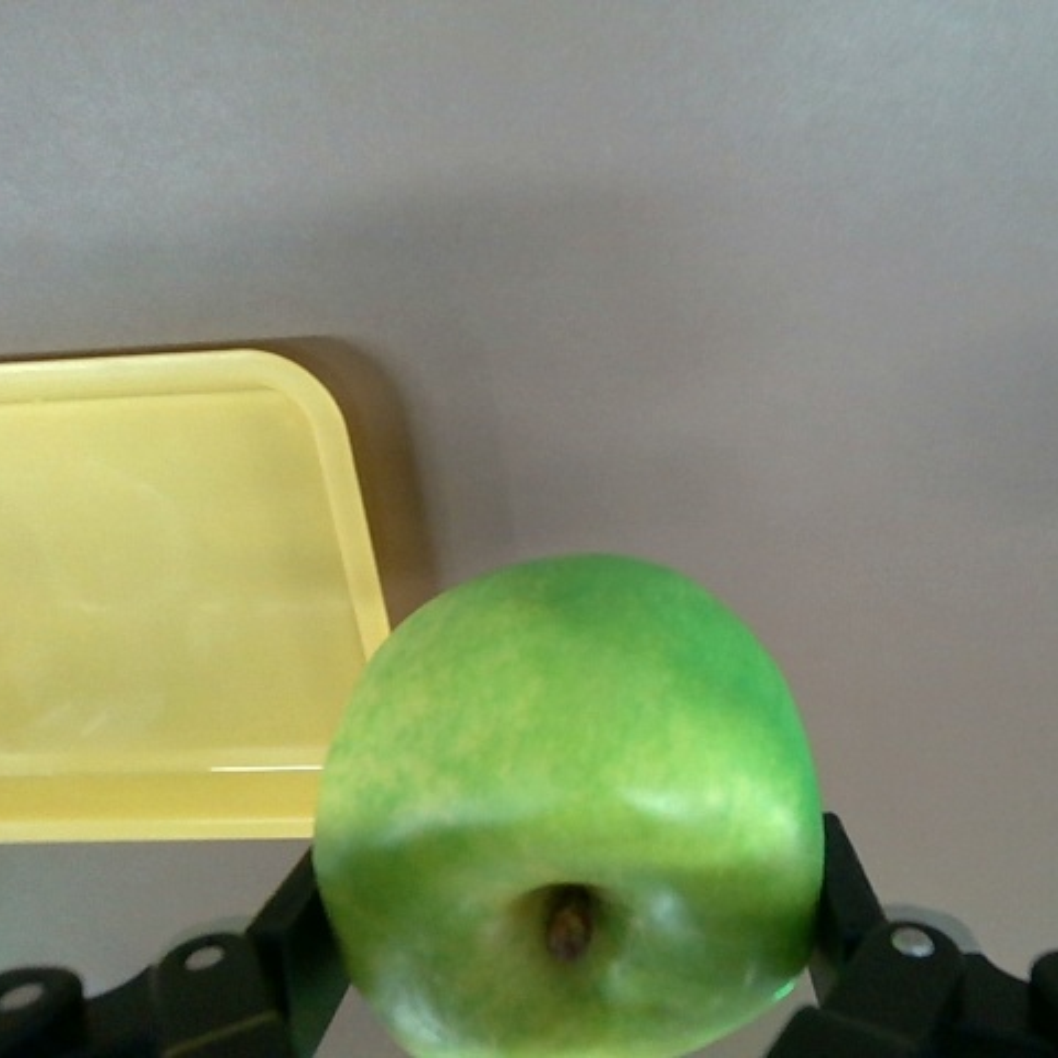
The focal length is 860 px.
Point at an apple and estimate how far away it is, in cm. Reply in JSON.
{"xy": [569, 854], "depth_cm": 10.7}
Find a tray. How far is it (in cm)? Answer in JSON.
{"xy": [157, 607], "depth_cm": 42.5}
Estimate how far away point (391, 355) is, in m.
0.368
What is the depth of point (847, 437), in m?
0.377
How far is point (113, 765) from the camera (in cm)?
47.3
